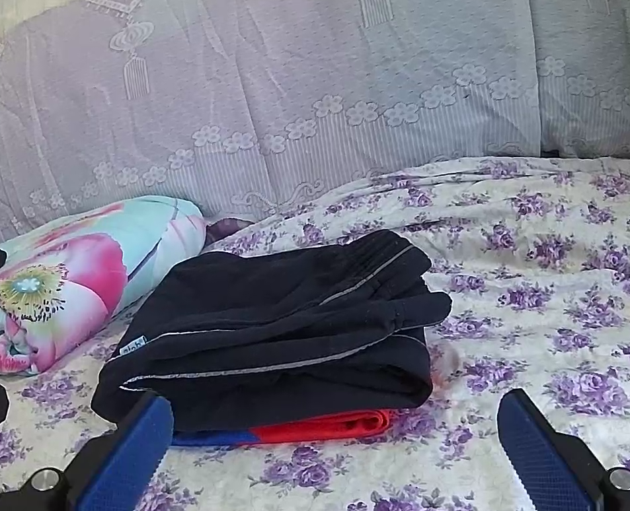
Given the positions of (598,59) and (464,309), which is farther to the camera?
(598,59)

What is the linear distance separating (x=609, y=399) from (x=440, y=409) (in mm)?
139

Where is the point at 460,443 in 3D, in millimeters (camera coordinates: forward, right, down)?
(234, 95, 123)

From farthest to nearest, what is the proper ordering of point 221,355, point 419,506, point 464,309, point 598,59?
point 598,59 → point 464,309 → point 221,355 → point 419,506

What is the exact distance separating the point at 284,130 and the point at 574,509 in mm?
670

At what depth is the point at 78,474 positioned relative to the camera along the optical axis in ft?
0.221

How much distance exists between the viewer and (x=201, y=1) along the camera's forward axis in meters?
0.632

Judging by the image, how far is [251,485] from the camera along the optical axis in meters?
0.221

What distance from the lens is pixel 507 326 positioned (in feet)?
1.250

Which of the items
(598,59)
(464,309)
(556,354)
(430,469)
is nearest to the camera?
(430,469)

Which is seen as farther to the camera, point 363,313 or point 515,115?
point 515,115

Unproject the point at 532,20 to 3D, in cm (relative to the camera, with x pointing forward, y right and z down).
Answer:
(50.7, 34.1, -38.7)

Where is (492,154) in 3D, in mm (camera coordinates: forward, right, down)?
(591, 279, -163)

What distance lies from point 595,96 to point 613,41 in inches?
4.85

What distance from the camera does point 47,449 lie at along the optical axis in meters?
0.250

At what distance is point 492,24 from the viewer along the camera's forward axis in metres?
0.523

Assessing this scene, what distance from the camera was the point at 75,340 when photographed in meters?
0.404

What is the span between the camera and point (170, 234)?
0.627m

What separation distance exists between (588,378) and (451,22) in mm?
544

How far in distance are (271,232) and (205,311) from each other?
0.308 metres

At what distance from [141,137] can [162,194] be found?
119 mm

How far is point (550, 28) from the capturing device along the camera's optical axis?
50.3 cm

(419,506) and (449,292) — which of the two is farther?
(449,292)
